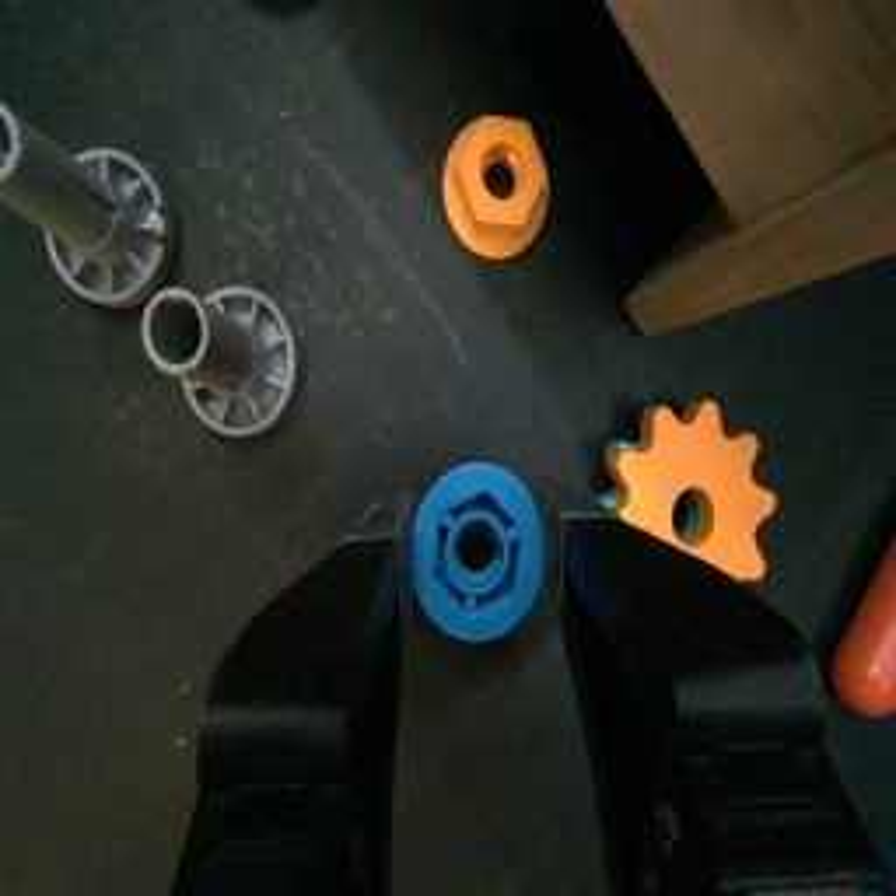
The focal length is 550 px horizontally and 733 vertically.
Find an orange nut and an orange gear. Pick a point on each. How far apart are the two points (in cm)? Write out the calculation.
Orange nut: at (495, 190), depth ≈ 17.1 cm
Orange gear: at (691, 488), depth ≈ 16.2 cm
Gap across the image ≈ 8.9 cm
Depth gap = 17.1 - 16.2 = 0.9 cm
Distance = √(gap across the image² + depth gap²) = √(8.9² + 0.9²) = 8.9 cm
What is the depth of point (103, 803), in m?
0.159
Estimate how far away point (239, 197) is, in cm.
16.7
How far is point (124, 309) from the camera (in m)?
0.163
